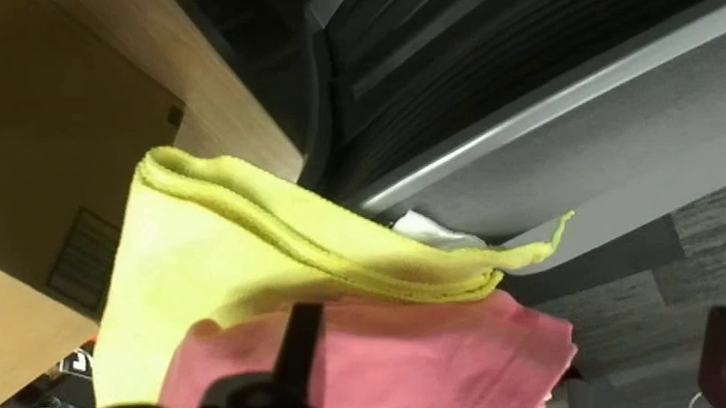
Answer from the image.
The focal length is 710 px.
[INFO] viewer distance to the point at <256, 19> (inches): 55.9
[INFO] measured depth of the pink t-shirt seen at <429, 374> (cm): 23.2
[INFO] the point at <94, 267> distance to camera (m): 0.494
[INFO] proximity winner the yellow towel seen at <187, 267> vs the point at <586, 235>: yellow towel seen at <187, 267>
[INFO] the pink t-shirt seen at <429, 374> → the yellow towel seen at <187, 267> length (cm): 12.3
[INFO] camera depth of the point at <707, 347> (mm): 157
